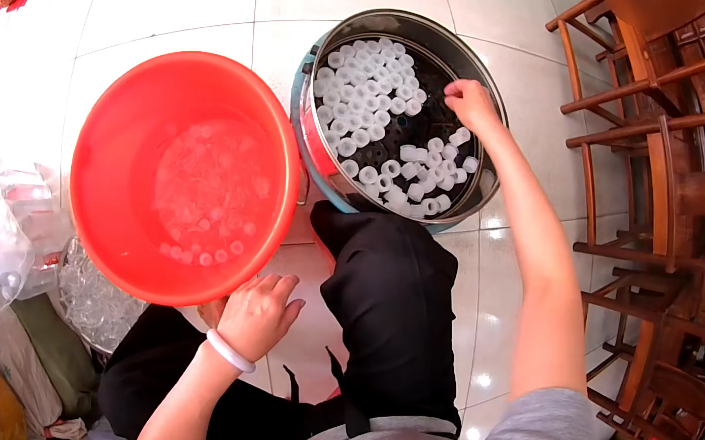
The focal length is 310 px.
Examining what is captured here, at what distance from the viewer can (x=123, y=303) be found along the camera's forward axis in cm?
52.5

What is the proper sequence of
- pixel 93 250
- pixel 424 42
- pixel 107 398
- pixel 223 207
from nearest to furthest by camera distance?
pixel 107 398, pixel 93 250, pixel 424 42, pixel 223 207

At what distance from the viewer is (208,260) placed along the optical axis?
0.518m

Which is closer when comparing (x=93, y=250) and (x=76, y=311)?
(x=93, y=250)

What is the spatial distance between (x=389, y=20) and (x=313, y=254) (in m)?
0.544

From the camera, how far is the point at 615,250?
2.381 ft

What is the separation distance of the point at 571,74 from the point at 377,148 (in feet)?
2.835

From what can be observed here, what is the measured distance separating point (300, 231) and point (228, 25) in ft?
1.909

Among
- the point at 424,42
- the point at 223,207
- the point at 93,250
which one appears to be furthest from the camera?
the point at 223,207

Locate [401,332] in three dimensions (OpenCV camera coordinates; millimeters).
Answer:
(50, 114, 299)

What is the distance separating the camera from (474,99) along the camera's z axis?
14.76 inches

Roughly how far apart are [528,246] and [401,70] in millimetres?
324

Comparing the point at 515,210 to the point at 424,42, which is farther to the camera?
the point at 424,42

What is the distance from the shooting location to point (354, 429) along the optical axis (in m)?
0.328

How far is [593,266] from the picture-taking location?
0.928 metres

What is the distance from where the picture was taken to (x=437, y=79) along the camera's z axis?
488 millimetres

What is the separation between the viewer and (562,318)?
0.776ft

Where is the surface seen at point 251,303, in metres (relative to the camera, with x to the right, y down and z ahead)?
(-0.102, 0.085, 0.298)

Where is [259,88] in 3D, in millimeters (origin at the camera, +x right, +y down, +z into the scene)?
(-124, -177, 380)

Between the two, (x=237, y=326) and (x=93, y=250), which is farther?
(x=93, y=250)

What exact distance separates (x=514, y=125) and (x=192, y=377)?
951 mm

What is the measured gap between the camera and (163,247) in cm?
50.5

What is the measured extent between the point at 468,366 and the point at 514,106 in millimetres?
786
